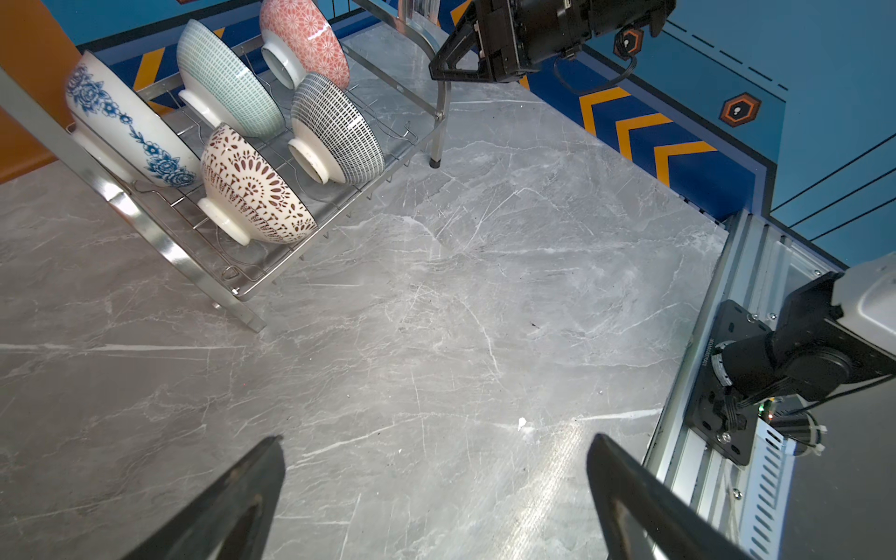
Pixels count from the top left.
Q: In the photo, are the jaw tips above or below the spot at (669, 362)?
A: The jaw tips appear below the spot at (669, 362) in the photo.
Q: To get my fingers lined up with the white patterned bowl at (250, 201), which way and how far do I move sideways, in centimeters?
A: Just about 15.3 centimetres to the left.
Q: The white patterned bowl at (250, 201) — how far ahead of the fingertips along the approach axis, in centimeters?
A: Approx. 19.1 centimetres.
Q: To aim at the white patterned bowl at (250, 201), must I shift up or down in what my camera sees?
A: Should be up.
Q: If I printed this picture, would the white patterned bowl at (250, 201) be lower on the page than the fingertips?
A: No.
